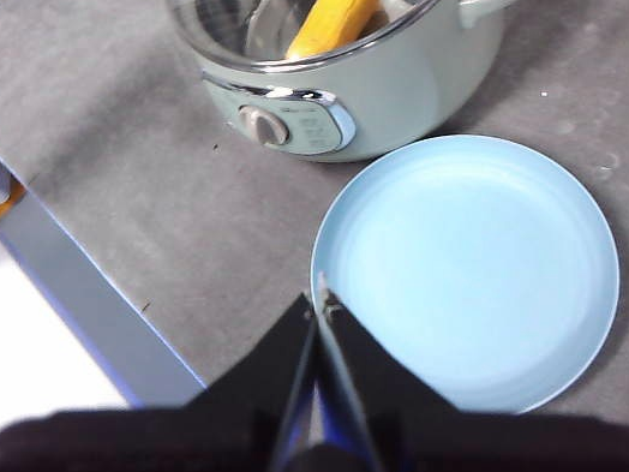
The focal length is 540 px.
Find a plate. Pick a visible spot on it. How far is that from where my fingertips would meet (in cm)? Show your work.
Where the fingertips would meet: pixel (317, 304), depth ≈ 13.4 cm
Plate: pixel (465, 275), depth ≈ 37.8 cm
Forward = object depth - fingertip depth = 37.8 - 13.4 = 24.4 cm
Right of the fingertips ≈ 10.3 cm
Down from the fingertips ≈ 2.7 cm
Distance = sqrt(forward^2 + right^2 + down^2) = sqrt(24.4^2 + 10.3^2 + 2.7^2) = 26.6 cm
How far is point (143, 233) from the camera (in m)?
0.49
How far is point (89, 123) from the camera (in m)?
0.58
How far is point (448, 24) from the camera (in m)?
0.35
